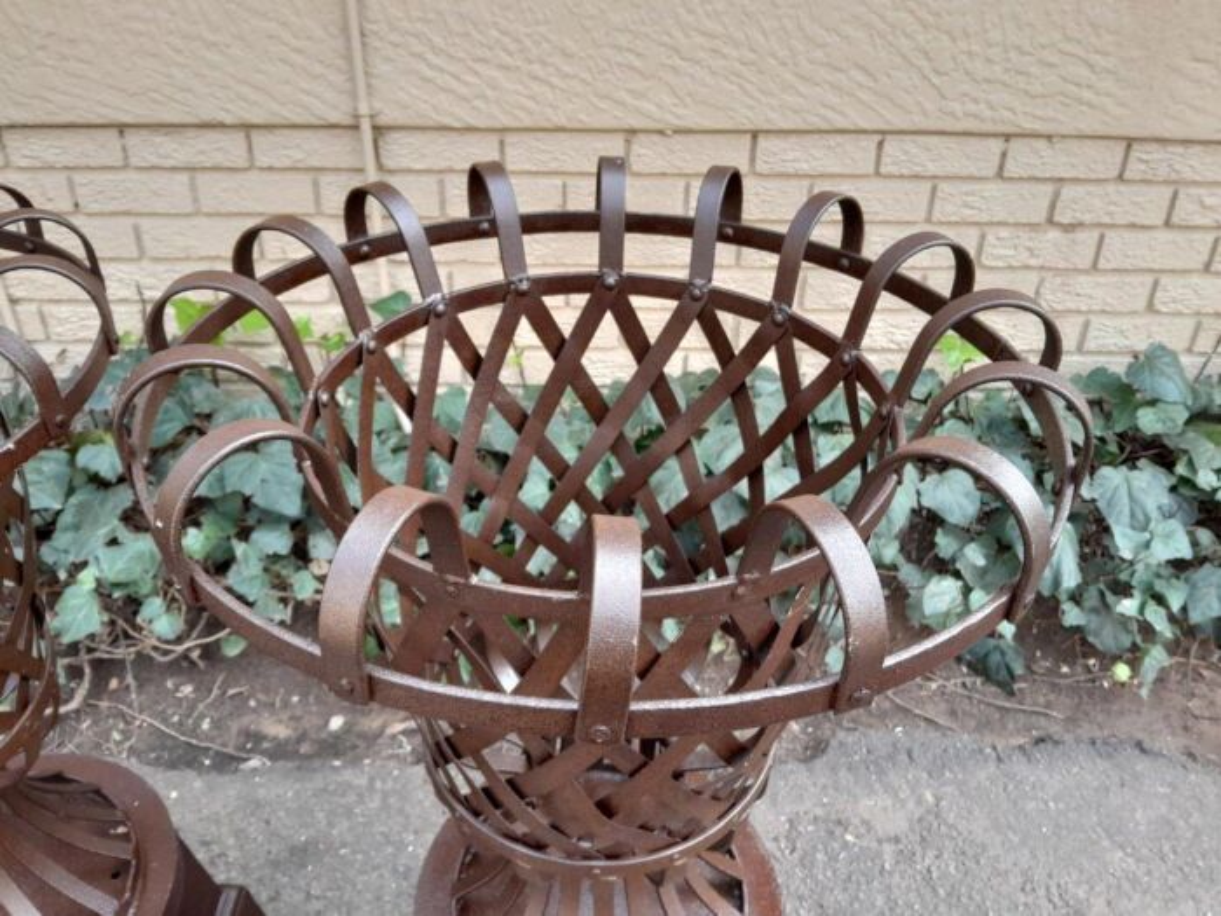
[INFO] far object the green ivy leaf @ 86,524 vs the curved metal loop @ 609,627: the green ivy leaf
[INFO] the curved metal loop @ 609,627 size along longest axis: 12.4 centimeters
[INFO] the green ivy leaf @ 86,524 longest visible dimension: 12.5 centimeters
